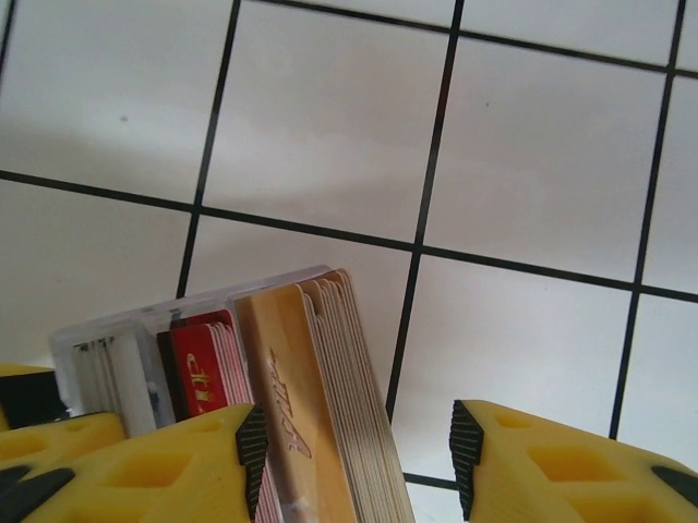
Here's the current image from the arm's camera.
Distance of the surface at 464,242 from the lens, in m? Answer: That's 0.191 metres.
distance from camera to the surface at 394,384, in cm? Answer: The depth is 18.9 centimetres.
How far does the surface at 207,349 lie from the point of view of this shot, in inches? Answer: Approximately 5.2 inches.
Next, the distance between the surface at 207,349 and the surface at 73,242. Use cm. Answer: It's about 10.5 centimetres.
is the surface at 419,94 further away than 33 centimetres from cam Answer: no
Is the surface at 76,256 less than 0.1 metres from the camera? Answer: no
